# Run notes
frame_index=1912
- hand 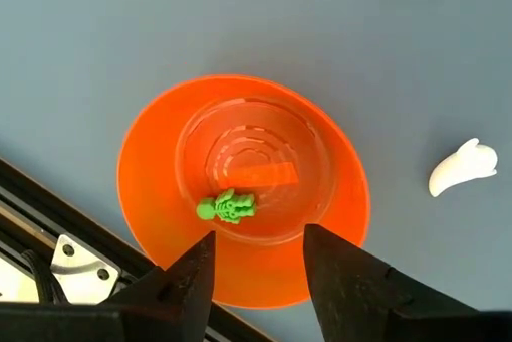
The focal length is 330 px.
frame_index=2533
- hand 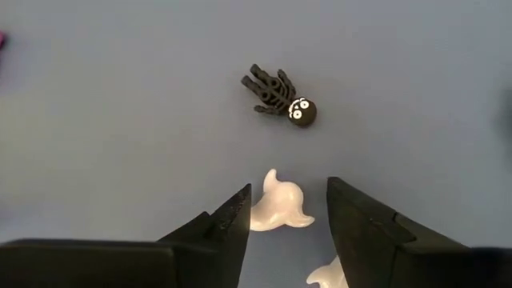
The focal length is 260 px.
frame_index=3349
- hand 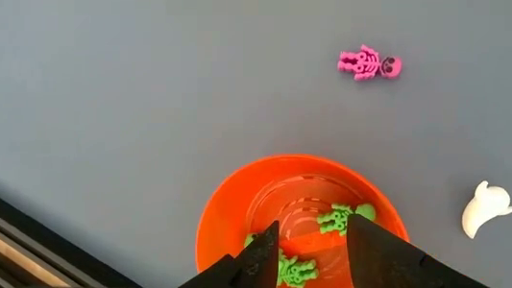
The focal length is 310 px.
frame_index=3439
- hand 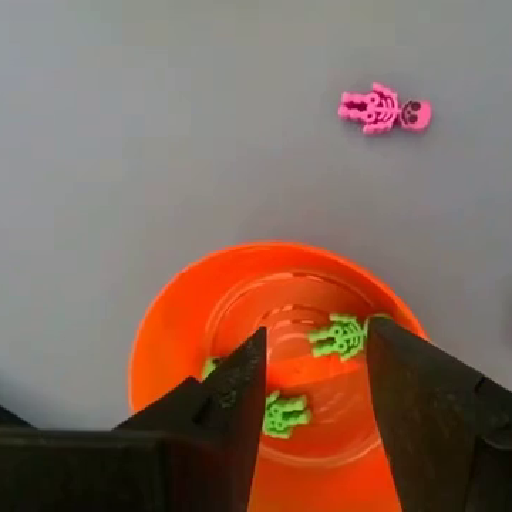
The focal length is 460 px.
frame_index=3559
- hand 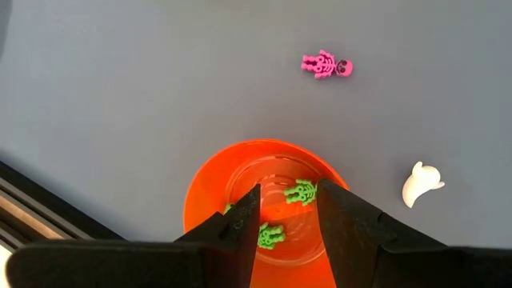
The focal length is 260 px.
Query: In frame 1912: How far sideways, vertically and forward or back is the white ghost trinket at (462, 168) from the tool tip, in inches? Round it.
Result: To bring the fingertips to the white ghost trinket at (462, 168), the gripper must move 4 inches to the right, 0 inches up and 2 inches forward.
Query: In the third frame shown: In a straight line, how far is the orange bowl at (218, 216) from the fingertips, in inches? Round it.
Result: The separation between the fingertips and the orange bowl at (218, 216) measures 3 inches.
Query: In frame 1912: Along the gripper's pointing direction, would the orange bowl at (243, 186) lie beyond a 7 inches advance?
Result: no
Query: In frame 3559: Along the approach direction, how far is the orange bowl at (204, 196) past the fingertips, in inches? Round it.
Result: The fingertips would come level with the orange bowl at (204, 196) after a forward move of 3 inches.
